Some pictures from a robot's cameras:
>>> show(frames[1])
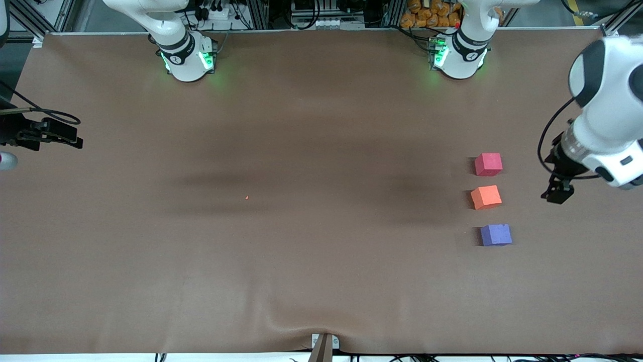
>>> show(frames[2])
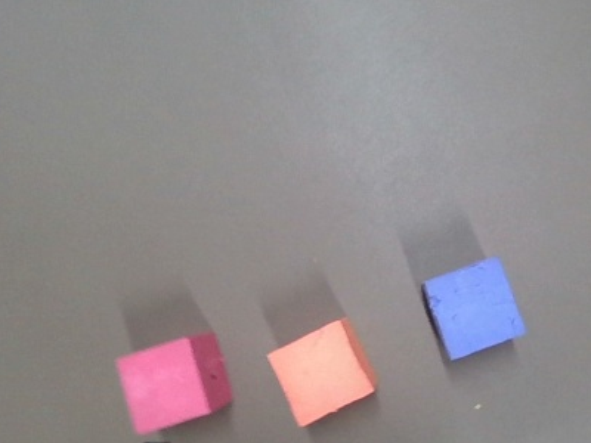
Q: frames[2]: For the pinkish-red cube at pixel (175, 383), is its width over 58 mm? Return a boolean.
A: true
